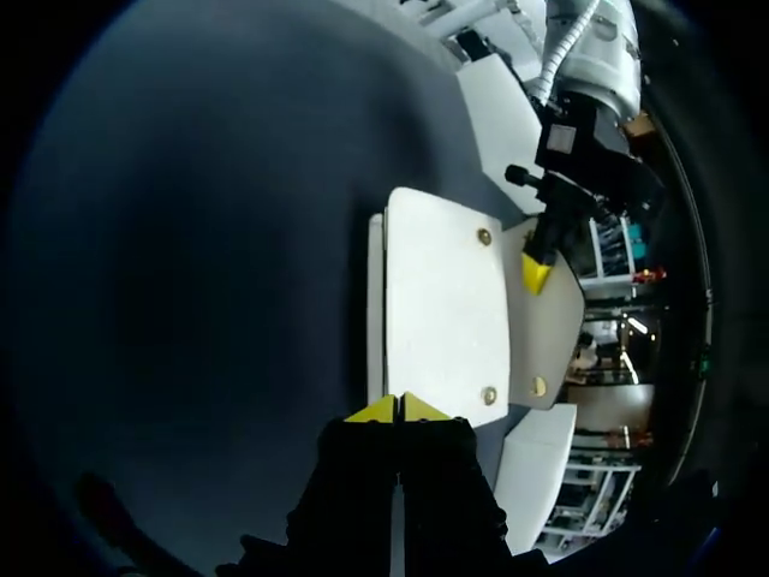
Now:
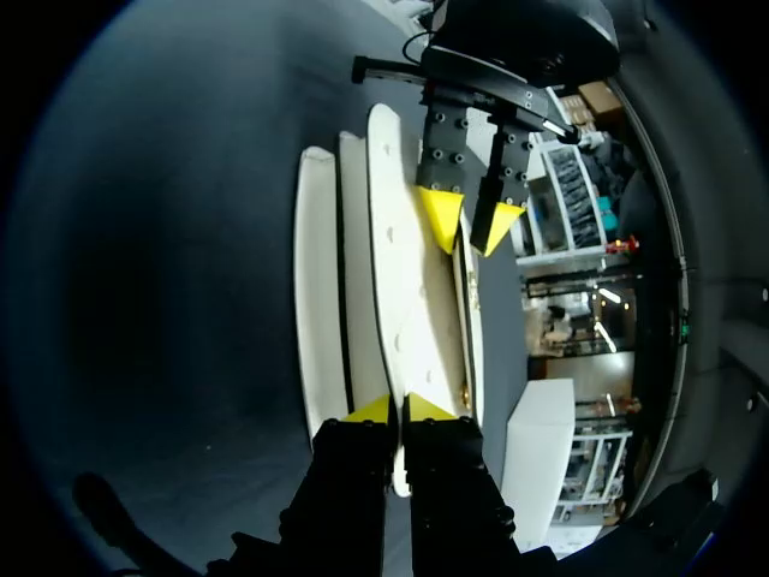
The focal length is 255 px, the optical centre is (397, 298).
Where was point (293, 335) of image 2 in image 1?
[325, 336]
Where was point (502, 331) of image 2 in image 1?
hidden
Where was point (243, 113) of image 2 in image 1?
[295, 173]
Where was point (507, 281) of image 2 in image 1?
hidden
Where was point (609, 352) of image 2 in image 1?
[632, 384]
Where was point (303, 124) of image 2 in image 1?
[340, 180]
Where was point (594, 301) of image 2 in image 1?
[622, 329]
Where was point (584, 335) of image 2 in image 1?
[609, 365]
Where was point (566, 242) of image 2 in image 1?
[596, 269]
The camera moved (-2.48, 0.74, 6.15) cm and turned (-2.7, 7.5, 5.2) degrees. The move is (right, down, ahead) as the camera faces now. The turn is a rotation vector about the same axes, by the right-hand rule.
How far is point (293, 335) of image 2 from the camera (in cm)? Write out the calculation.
In image 1: (325, 336)
Lens distortion: small
Without the rotation = (325, 336) rotated by (2.7, -7.5, -5.2) degrees = (291, 333)
Shift in x = 291 − 293 = -2 px, too small to triangulate
Estimated depth ≈ 12.3 cm
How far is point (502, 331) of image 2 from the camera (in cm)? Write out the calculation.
In image 1: hidden, so can't triangulate
Estimated depth ≈ 44.6 cm
